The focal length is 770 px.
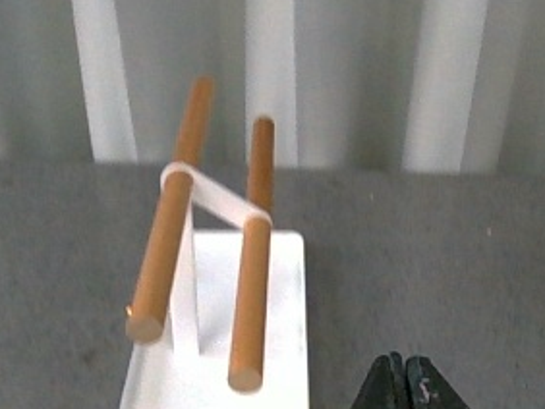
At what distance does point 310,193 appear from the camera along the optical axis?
679 mm

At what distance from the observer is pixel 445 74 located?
651mm

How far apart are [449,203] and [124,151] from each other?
29.4 centimetres

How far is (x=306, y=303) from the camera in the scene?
1.801ft

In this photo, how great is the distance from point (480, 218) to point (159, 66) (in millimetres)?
302

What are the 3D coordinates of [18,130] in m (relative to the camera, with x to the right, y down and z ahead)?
(-0.235, -0.069, 0.731)

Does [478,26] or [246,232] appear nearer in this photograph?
[246,232]

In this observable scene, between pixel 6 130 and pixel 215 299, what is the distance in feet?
0.99

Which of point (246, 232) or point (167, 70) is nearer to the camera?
point (246, 232)

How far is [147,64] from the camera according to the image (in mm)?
660

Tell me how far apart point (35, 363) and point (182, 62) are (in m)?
0.30

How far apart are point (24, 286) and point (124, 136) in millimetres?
185

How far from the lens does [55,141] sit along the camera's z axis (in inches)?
29.55

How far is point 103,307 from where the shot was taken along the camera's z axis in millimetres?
543

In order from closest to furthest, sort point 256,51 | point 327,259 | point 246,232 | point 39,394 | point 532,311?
point 246,232 → point 39,394 → point 532,311 → point 327,259 → point 256,51

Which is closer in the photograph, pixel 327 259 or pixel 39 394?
pixel 39 394

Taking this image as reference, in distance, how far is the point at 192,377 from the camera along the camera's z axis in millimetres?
481

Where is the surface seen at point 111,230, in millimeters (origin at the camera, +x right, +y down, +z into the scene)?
(-128, 21, 624)

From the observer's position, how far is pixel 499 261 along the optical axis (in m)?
0.59

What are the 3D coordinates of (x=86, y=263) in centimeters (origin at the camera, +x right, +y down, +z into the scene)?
(-13.9, 4.4, 58.8)

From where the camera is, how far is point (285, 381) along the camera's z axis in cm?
47.6

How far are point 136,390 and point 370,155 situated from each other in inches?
13.91

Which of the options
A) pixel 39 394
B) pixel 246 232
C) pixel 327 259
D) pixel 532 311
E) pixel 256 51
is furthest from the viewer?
pixel 256 51
